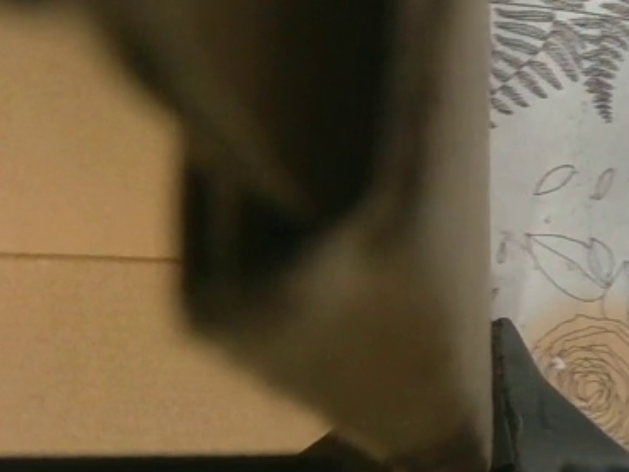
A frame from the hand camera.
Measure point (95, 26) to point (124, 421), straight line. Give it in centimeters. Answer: 11.7
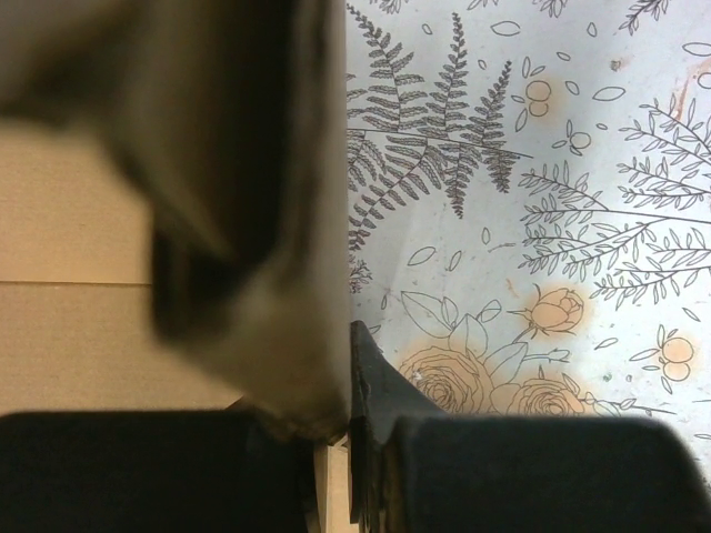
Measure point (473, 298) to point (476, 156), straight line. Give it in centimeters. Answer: 5.6
